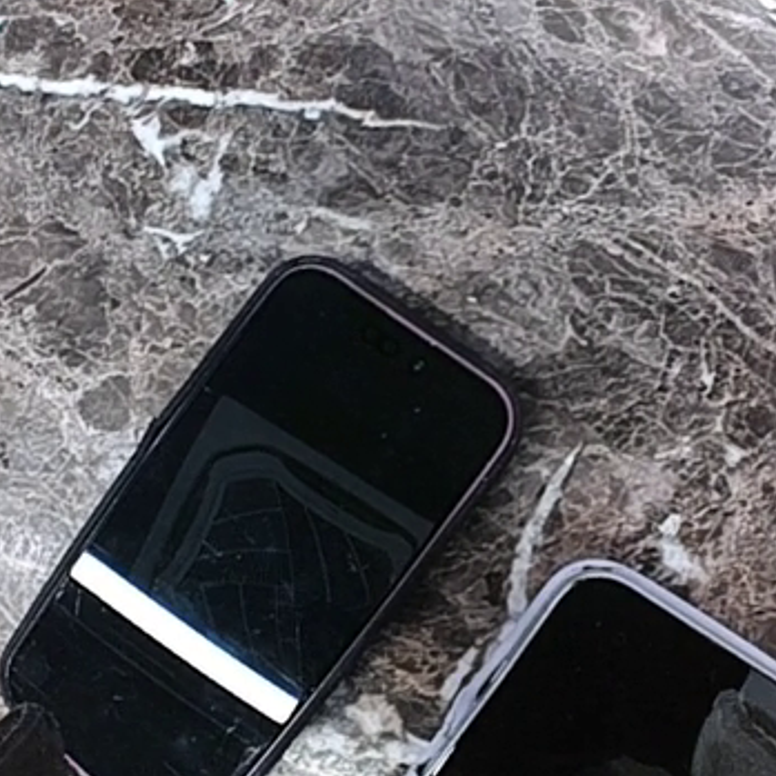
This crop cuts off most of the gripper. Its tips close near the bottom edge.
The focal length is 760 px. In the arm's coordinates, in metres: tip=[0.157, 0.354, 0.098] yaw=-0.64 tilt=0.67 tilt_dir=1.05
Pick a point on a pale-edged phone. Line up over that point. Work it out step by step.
Pale-edged phone: pixel (592, 739)
Going straight down, the gripper lands at: (419, 662)
Error right in the image: about 0.040 m
Error up in the image: about -0.017 m
Image right, in the arm's axes = (cos(yaw), sin(yaw)) = (cos(-0.64), sin(-0.64)) = (0.802, -0.597)
Image up, in the arm's axes = (-sin(yaw), cos(yaw)) = (0.597, 0.802)
Move = error right * image right + error up * image up = 0.040 * (0.802, -0.597) + (-0.017) * (0.597, 0.802) = (0.022, -0.038) m
Goal = tip + move = (0.157, 0.354) + (0.022, -0.038) = (0.179, 0.316) m
Distance to move = sqrt(0.022^2 + (-0.038)^2) = 0.044 m
Lined up to begin with (within 0.02 m)? 0.044 >= 0.02, so no
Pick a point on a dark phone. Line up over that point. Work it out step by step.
Dark phone: pixel (270, 516)
Going straight down, the gripper lands at: (419, 662)
Error right in the image: about -0.035 m
Error up in the image: about 0.036 m
Image right, in the arm's axes = (cos(yaw), sin(yaw)) = (cos(-0.64), sin(-0.64)) = (0.802, -0.597)
Image up, in the arm's axes = (-sin(yaw), cos(yaw)) = (0.597, 0.802)
Move = error right * image right + error up * image up = -0.035 * (0.802, -0.597) + 0.036 * (0.597, 0.802) = (-0.007, 0.050) m
Goal = tip + move = (0.157, 0.354) + (-0.007, 0.050) = (0.150, 0.404) m
Distance to move = sqrt((-0.007)^2 + 0.050^2) = 0.050 m
Lined up to begin with (within 0.02 m)? 0.050 >= 0.02, so no
